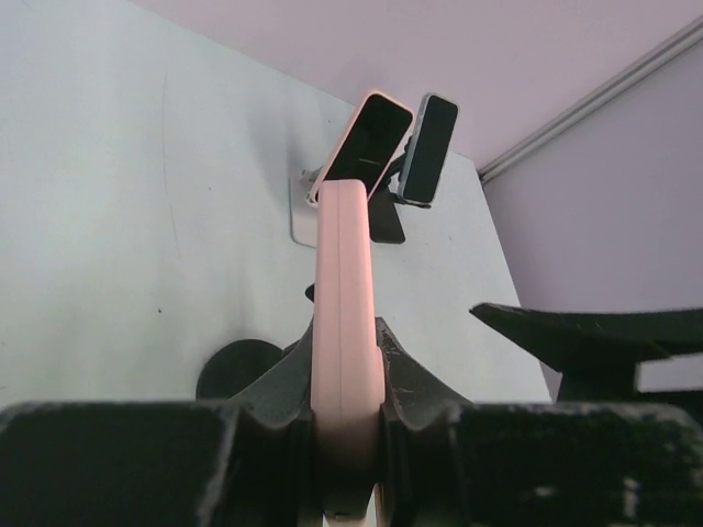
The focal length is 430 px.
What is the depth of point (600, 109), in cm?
84.1
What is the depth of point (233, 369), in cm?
41.1
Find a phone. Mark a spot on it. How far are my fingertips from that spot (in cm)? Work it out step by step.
Where the fingertips would meet: pixel (350, 318), depth ≈ 14.9 cm
Phone: pixel (428, 147), depth ≈ 60.0 cm
Forward = object depth − fingertip depth = 60.0 − 14.9 = 45.1 cm
Right of the fingertips ≈ 10.5 cm
Down from the fingertips ≈ -18.5 cm
Total distance = √(forward² + right² + down²) = √(45.1² + 10.5² + (-18.5)²) = 49.9 cm
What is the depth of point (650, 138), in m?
0.765
